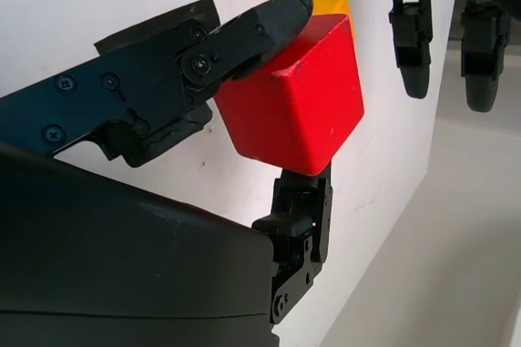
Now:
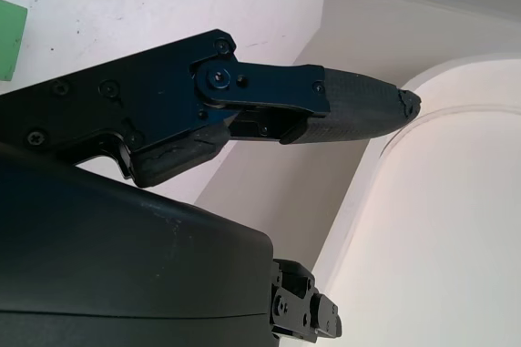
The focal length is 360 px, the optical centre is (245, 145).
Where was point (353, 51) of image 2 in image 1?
[463, 194]
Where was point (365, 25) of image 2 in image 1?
[473, 165]
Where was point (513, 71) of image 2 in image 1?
out of view
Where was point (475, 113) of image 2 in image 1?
out of view
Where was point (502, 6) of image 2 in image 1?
out of view
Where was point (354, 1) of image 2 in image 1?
[455, 138]
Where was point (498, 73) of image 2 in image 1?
out of view
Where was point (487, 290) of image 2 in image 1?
out of view
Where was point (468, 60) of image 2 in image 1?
out of view
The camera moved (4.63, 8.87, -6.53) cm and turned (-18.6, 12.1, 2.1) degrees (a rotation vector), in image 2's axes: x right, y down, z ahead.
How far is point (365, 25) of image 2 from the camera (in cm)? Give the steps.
Match in image 1: (473, 165)
Lens distortion: small
Corrected for the turn = (473, 165) rotated by (18.6, -12.1, -2.1) degrees = (382, 43)
Disparity in y = 43 − 25 = 18 px
Pixels from centre = 43 − 145 = -102 px
Depth = (focal length × move down − pixels from centre × move ahead) / disparity = (360 × 8.87 − (-102) × (-6.53)) / 18 = (3193.2 − 666.06) / 18 = 2527.14 / 18 = 140.4 cm
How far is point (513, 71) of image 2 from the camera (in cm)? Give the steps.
Match in image 1: out of view, so can't triangulate
Depth by eye ≈ 97.6 cm
